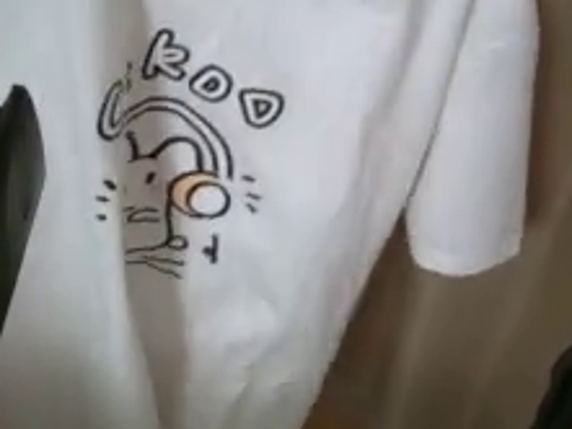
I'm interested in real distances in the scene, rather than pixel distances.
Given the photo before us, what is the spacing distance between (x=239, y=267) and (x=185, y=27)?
0.674 feet

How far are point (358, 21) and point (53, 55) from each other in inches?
7.99

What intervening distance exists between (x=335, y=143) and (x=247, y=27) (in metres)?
0.107

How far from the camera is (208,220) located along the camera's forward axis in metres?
0.645

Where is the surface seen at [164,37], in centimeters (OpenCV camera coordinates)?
(-8.2, -12.1, 56.1)

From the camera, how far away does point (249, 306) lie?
0.693 meters

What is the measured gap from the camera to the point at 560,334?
913 millimetres

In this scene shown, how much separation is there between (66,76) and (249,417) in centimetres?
36.2

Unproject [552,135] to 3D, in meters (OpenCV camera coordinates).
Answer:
(0.233, -0.070, 0.729)

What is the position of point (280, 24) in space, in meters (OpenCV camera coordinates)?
(-0.003, -0.129, 0.559)

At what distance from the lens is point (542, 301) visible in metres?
0.921

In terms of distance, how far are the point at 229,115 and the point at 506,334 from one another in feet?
1.785

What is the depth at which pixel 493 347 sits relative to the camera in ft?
3.351

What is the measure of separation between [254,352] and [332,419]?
63.0 centimetres

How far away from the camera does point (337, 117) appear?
0.594 m

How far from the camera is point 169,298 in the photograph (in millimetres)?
694

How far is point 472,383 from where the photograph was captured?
1.083 metres

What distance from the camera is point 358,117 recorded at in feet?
1.939
